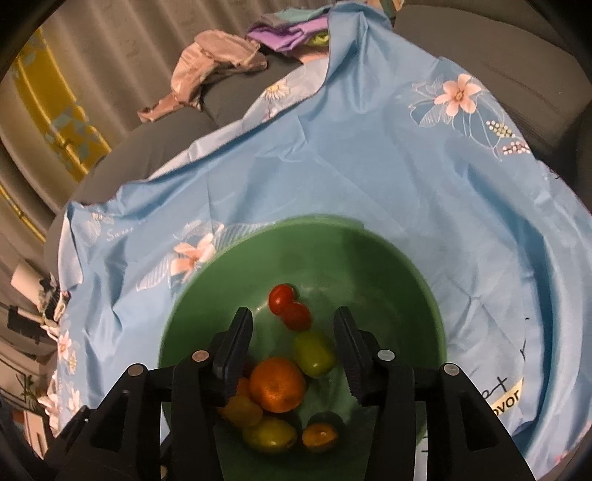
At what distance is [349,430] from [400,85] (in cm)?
59.7

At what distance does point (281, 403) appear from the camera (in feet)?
0.459

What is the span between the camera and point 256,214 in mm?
320

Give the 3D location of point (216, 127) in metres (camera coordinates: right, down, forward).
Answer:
(-0.193, -0.310, 0.477)

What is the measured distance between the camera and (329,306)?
0.671 feet

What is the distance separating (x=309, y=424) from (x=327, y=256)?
14.5cm

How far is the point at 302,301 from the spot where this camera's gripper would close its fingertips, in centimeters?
8.8

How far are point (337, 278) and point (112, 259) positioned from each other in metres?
0.462

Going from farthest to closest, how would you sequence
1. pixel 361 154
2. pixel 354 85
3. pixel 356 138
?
pixel 354 85
pixel 356 138
pixel 361 154

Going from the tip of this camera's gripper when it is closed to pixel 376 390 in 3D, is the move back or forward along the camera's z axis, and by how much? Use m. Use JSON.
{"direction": "back", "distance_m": 0.064}

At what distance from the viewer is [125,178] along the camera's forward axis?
17.14 inches

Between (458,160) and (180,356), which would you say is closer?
(180,356)

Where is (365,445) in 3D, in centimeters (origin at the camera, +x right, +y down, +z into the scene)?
(5.3, 14.4, 12.1)

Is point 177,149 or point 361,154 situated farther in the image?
point 177,149

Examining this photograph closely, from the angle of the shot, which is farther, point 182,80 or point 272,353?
point 182,80

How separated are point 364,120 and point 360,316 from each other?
1.319 feet

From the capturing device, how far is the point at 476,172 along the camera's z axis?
22.6cm

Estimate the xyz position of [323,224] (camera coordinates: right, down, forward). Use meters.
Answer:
(0.021, -0.023, 0.170)

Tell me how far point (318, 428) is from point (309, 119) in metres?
0.477

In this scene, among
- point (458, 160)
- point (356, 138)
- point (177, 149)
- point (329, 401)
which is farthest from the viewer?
point (177, 149)

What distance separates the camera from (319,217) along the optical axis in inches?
11.10

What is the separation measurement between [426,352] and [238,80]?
61.5 cm

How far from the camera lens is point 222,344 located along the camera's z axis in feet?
0.282

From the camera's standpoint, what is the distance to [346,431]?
0.445 feet

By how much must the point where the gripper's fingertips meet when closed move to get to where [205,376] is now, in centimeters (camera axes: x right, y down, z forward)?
(-3.3, 0.7, -6.0)

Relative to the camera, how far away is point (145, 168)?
1.467ft

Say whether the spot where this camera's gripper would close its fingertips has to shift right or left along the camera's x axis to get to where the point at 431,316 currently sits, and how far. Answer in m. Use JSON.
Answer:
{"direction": "right", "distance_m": 0.072}
